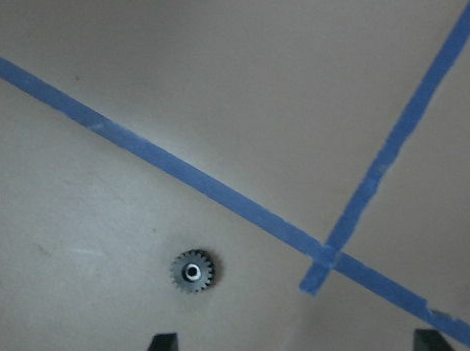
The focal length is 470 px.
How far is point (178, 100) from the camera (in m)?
0.251
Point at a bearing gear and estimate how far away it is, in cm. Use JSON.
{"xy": [192, 270], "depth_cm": 24.4}
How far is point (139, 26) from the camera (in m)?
0.254
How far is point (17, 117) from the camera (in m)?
0.256
